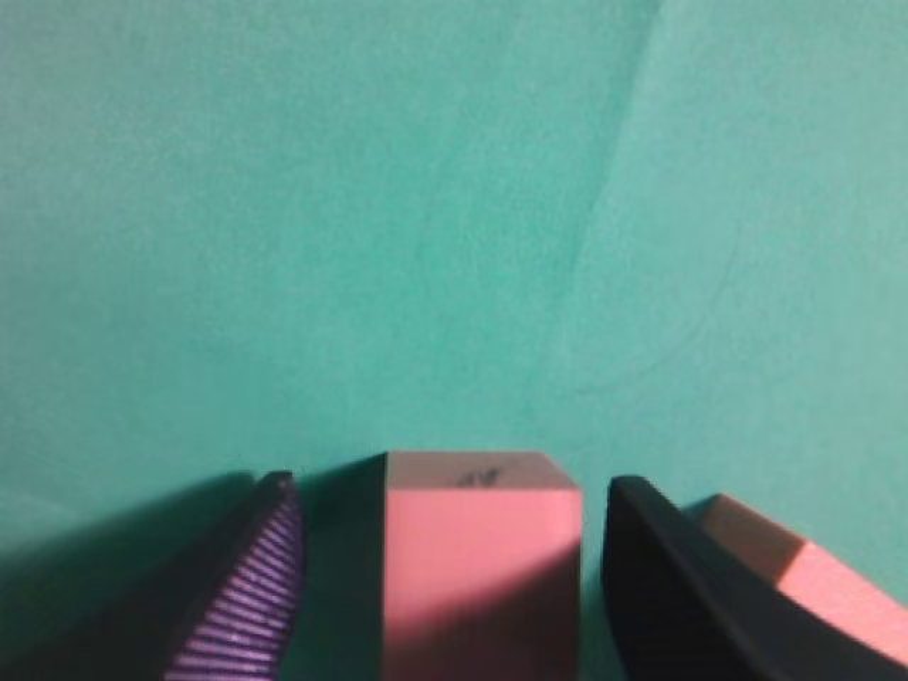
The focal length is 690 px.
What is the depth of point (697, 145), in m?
0.138
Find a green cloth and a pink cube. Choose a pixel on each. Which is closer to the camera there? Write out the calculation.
Green cloth: pixel (314, 234), depth ≈ 13.3 cm
Pink cube: pixel (480, 524), depth ≈ 10.6 cm
Comparison: 10.6 < 13.3
Closer: pink cube
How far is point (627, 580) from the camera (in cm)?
10.6
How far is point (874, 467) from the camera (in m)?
0.142
